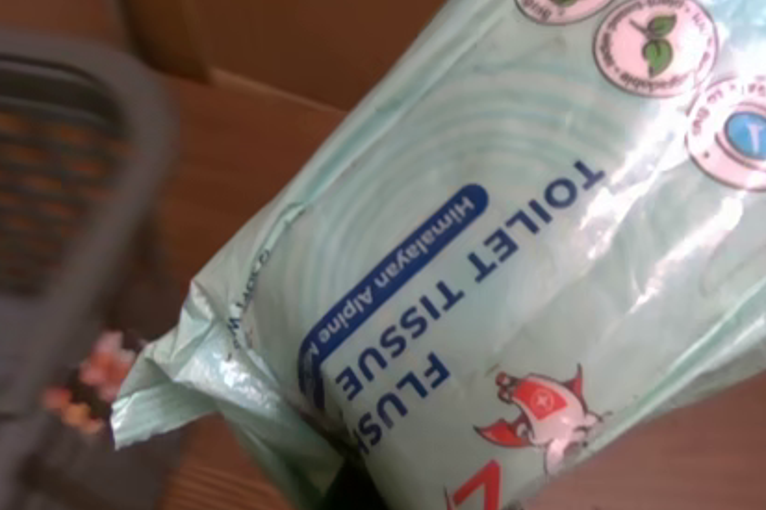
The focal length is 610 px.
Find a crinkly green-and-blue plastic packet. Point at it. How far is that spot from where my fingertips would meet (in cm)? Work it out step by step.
Where the fingertips would meet: at (412, 481), depth ≈ 9.5 cm
Crinkly green-and-blue plastic packet: at (666, 164), depth ≈ 6.9 cm
Ahead = object depth - fingertip depth = 6.9 - 9.5 = -2.6 cm
Right of the fingertips ≈ 2.9 cm
Down from the fingertips ≈ -4.6 cm
Total distance = √(ahead² + right² + down²) = √((-2.6)² + 2.9² + (-4.6)²) = 6.0 cm
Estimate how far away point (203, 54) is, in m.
0.726
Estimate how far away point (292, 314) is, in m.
0.079
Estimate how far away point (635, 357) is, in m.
0.069
